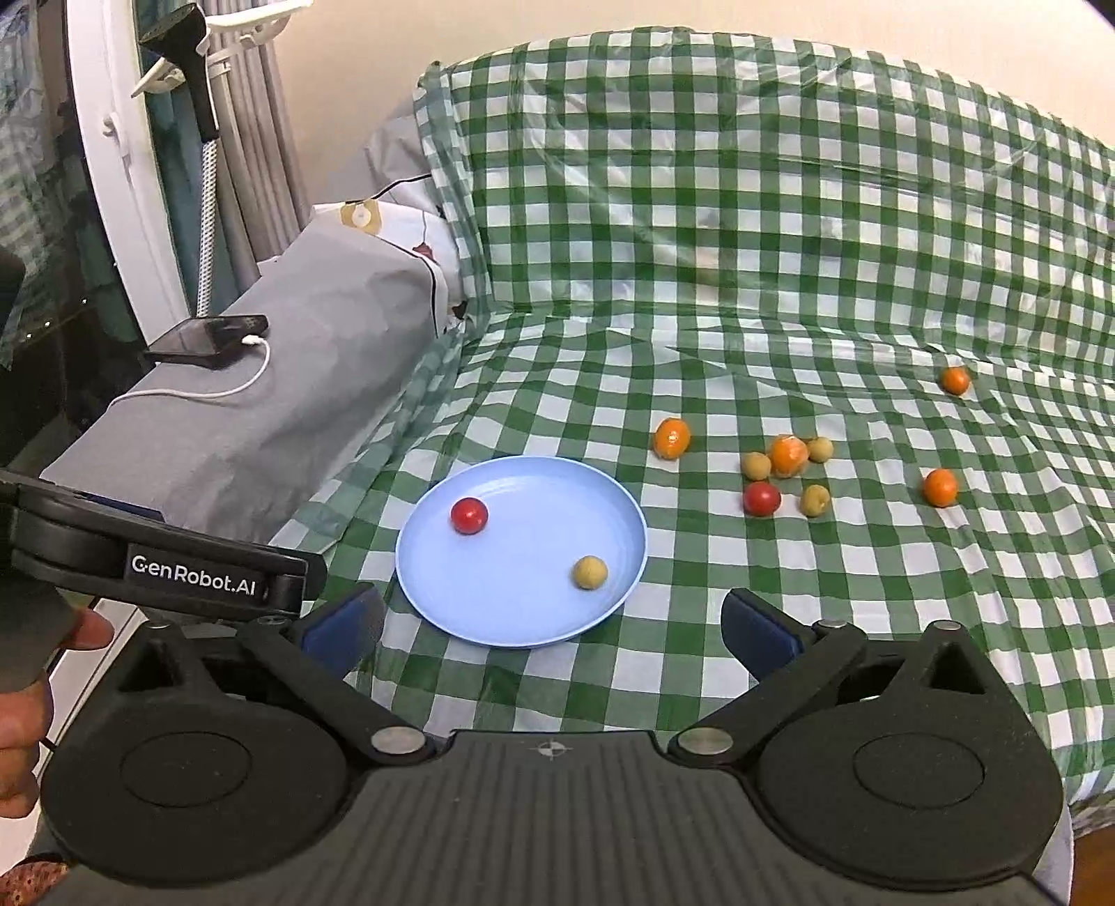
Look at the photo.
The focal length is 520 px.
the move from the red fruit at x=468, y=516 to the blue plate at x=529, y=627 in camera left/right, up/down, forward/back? 53 mm to the right, 73 mm down, 68 mm back
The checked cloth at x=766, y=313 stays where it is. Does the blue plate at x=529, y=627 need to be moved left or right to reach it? Right
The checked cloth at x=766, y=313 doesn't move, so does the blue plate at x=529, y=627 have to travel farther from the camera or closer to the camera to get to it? Farther
